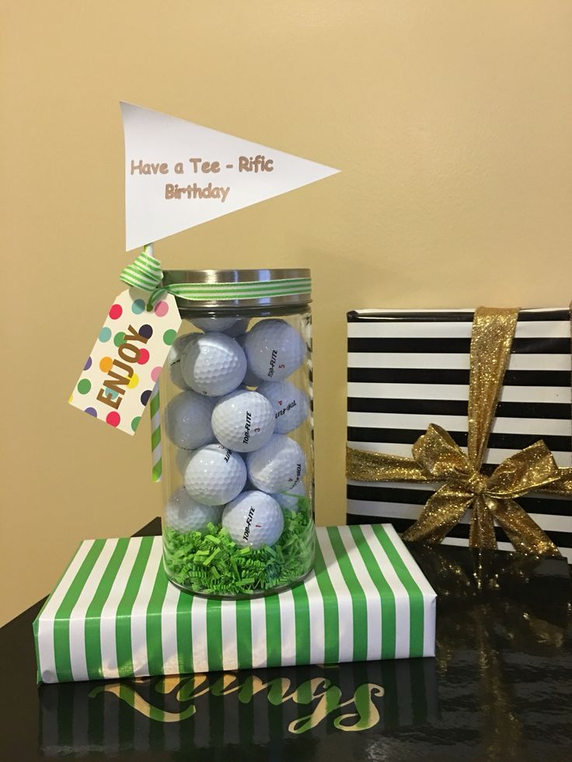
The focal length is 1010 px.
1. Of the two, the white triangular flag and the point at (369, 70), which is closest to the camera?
white triangular flag
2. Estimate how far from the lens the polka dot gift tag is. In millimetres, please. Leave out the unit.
661
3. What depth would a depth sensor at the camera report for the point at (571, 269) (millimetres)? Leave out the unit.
837
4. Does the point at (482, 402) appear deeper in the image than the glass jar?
Yep
